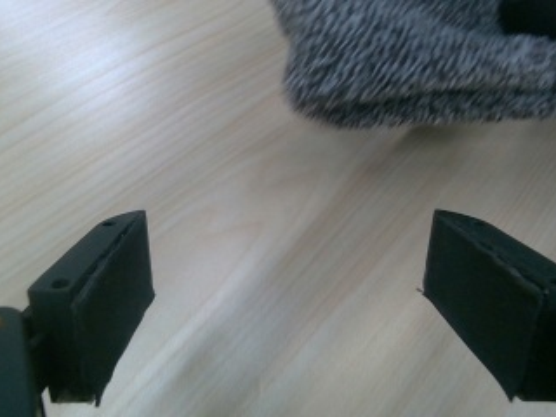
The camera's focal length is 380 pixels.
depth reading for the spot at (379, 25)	10.7 centimetres.
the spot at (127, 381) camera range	13.1 centimetres.
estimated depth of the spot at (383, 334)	14.9 centimetres.
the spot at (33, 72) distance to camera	21.1 centimetres.
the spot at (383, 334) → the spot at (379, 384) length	1.8 centimetres.
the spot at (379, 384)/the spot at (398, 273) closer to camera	The spot at (379, 384).
